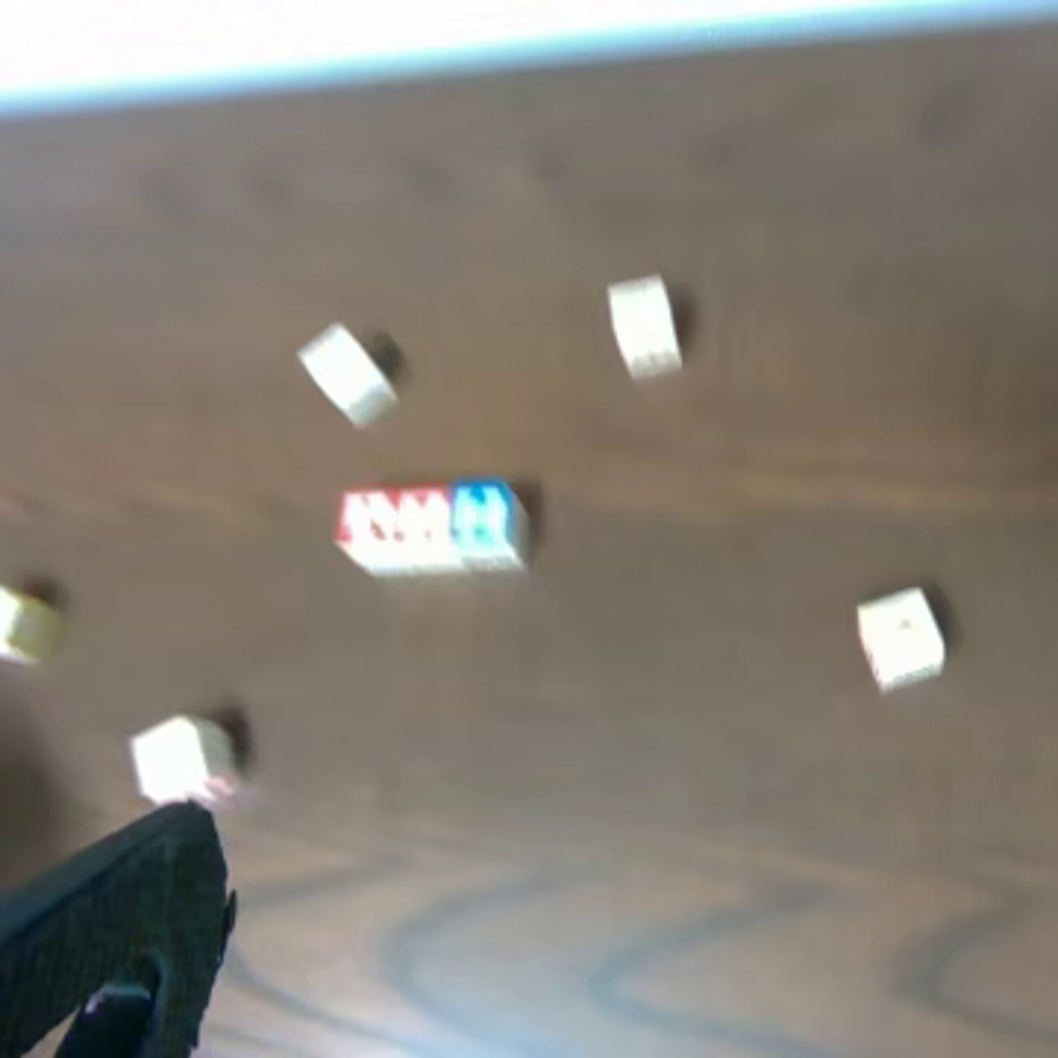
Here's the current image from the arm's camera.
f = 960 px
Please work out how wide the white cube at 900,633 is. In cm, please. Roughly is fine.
~3 cm
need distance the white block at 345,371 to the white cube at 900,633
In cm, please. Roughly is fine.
~34 cm
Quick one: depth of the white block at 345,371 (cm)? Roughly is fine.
~54 cm
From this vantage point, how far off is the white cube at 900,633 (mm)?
~432 mm
